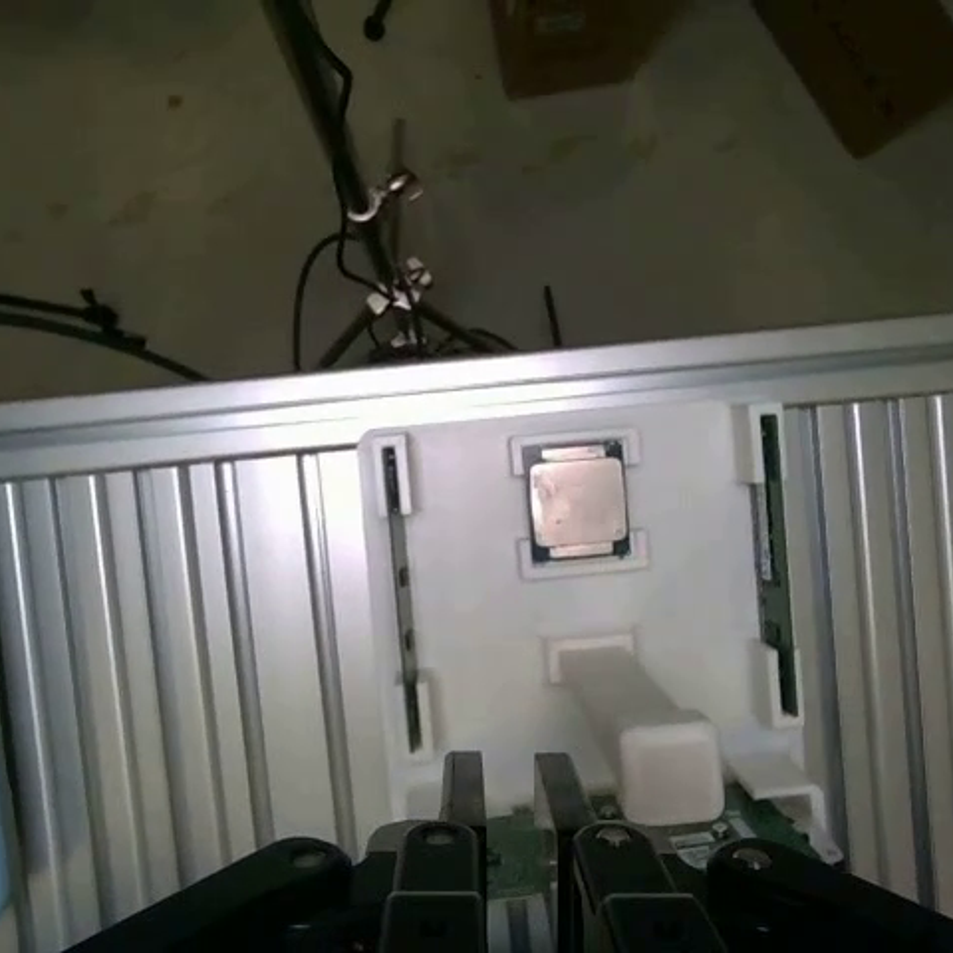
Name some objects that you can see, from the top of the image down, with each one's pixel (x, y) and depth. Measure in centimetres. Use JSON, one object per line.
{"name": "cardboard box", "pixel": [543, 46], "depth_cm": 107.1}
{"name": "black tripod stand", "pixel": [398, 284], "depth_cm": 81.2}
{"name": "white plastic block", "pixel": [628, 437], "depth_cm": 35.3}
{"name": "white plastic block", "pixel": [398, 443], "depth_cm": 33.8}
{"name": "white plastic block", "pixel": [749, 459], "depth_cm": 34.5}
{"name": "white plastic block", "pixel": [638, 558], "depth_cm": 35.5}
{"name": "white plastic block", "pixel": [554, 648], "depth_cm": 36.0}
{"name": "white plastic block", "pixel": [769, 711], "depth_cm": 34.8}
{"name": "white plastic block", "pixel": [425, 753], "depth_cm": 34.5}
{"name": "white plastic block", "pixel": [666, 761], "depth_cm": 22.3}
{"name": "white plastic block", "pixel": [767, 777], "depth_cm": 34.5}
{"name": "green circuit board", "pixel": [517, 852], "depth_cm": 31.5}

